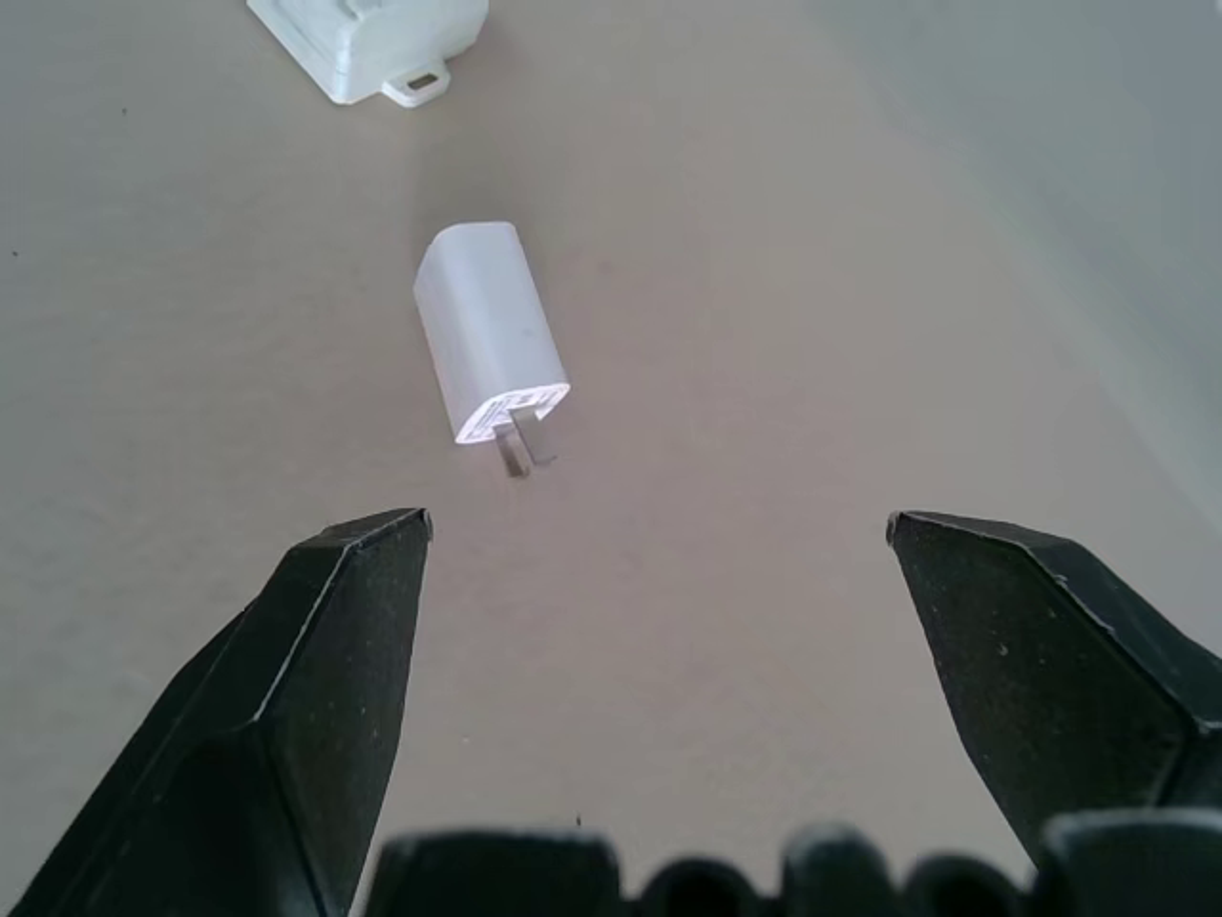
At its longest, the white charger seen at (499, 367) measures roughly 2 in.
